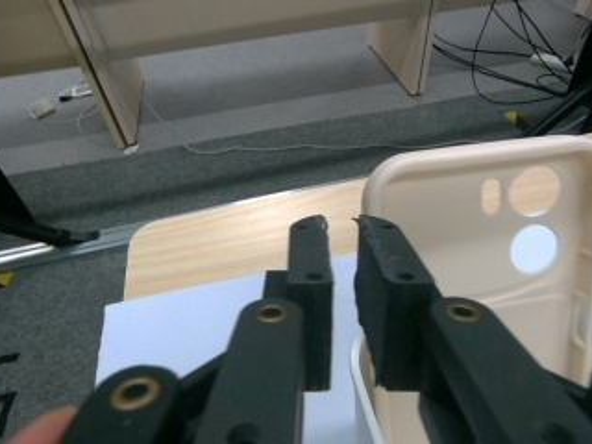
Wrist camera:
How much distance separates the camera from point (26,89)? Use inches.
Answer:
78.8 in.
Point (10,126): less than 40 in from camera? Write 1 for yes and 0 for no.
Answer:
0
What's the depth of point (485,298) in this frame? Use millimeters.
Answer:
145 mm.
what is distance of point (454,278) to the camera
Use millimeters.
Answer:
141 mm.
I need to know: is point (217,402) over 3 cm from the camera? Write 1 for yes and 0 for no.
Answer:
1
